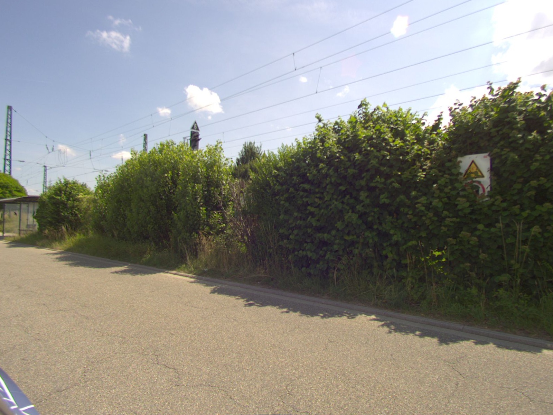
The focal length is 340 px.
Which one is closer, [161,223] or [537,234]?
[537,234]

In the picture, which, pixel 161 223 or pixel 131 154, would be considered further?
pixel 131 154

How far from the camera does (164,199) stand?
412 inches

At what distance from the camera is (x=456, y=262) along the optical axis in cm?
581

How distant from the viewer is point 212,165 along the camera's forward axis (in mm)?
9883

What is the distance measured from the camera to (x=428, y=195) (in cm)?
597

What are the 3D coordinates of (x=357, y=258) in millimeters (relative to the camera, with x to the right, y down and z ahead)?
(1493, 910, 6346)

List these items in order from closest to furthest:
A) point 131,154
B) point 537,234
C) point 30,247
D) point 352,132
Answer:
point 537,234 → point 352,132 → point 131,154 → point 30,247

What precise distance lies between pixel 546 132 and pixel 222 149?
740 centimetres

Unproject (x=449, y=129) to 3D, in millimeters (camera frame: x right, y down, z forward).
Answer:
(3415, -1496, 6841)

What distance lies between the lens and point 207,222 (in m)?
9.52

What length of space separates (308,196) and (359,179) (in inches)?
44.1

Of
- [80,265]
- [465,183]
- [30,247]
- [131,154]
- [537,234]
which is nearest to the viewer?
[537,234]

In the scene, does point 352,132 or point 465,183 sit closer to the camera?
point 465,183

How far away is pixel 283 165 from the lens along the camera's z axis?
7385mm

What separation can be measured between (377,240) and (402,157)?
1.50 meters

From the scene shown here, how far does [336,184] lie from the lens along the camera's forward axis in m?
6.77

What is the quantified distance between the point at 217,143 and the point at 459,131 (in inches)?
250

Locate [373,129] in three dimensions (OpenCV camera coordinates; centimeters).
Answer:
(178, -138, 632)

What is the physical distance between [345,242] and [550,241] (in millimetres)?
2994

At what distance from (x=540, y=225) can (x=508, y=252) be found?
56 cm

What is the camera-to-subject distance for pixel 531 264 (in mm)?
4991

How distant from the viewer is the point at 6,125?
121 feet
